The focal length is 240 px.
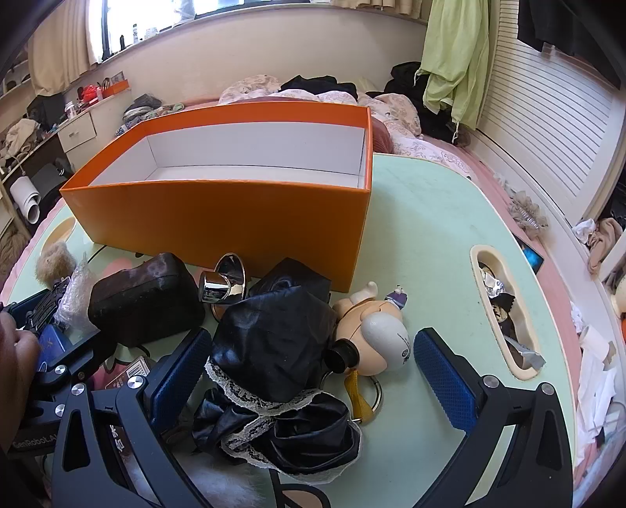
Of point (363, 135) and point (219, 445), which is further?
point (363, 135)

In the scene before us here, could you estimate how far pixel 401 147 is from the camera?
372mm

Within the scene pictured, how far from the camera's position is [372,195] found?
0.674ft

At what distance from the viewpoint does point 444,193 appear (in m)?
0.214

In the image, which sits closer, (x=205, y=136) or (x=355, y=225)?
(x=355, y=225)

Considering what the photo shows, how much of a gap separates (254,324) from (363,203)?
6.1 centimetres

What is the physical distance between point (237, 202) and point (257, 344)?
0.206ft

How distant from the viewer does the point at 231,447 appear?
6.4cm

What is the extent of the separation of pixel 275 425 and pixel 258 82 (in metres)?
1.147

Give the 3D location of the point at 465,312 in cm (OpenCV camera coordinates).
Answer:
(9.9, 3.4, 12.9)

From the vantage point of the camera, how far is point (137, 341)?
0.362 ft

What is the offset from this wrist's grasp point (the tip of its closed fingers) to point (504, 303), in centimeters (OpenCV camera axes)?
(14.0, -0.5, 0.4)

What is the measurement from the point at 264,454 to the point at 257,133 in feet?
0.792

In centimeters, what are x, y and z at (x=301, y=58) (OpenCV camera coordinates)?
(-3.9, -99.8, 90.1)

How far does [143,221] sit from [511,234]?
0.308 meters

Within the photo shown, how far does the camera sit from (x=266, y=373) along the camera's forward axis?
0.076 meters

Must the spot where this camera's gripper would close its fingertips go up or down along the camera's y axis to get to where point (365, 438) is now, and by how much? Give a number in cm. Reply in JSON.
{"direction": "down", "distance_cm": 4.6}

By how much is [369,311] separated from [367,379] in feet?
0.115

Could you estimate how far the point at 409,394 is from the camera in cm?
10.1

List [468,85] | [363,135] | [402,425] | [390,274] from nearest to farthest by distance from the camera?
[402,425] < [390,274] < [363,135] < [468,85]

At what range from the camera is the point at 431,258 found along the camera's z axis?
0.159 m

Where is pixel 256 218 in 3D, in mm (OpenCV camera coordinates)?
(-25, -19, 111)

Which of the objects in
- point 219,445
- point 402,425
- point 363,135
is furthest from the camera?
point 363,135

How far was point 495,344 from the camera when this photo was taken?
11.2 cm

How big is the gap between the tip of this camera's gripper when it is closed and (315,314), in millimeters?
42

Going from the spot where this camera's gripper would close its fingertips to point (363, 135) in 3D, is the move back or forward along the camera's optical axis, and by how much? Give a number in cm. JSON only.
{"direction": "forward", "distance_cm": 6.6}
